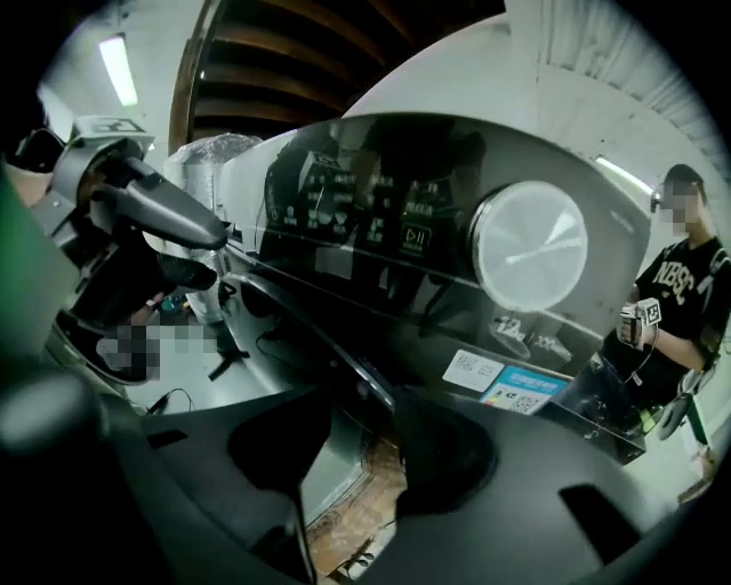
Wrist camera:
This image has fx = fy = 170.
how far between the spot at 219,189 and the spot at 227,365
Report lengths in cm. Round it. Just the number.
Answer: 94
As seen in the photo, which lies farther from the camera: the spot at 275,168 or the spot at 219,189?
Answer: spot at 219,189
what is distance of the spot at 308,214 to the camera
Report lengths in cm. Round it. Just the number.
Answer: 13
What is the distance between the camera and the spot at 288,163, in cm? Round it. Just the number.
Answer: 12
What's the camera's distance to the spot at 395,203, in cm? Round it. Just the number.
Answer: 10
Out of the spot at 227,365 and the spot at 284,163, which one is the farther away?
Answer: spot at 227,365
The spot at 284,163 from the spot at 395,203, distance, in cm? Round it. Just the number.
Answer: 11
